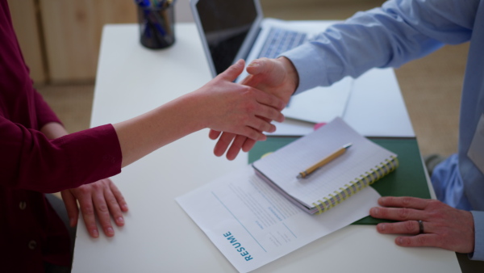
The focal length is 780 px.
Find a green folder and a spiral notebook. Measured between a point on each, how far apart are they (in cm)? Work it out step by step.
Green folder: pixel (387, 183), depth ≈ 123.4 cm
Spiral notebook: pixel (331, 173), depth ≈ 122.9 cm
Offset in the image plane ≈ 9.0 cm
Depth offset = 123.4 - 122.9 = 0.5 cm
Distance = √(offset in the image plane² + depth offset²) = √(9.0² + 0.5²) = 9.0 cm
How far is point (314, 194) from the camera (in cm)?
119.3
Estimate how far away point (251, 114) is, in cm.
123.5
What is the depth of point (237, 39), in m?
1.51
